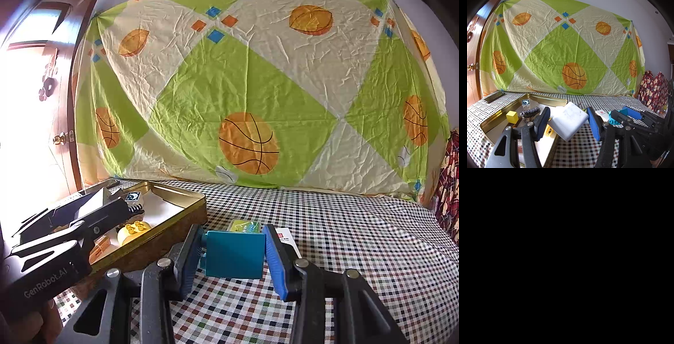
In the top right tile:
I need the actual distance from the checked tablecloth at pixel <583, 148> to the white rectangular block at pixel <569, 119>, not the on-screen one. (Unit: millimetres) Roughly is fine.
133 mm
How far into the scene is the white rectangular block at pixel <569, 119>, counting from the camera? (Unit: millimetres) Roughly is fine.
97 mm
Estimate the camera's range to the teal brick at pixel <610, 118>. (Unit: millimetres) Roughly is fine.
147 mm
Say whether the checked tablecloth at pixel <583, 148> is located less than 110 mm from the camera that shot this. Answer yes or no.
no
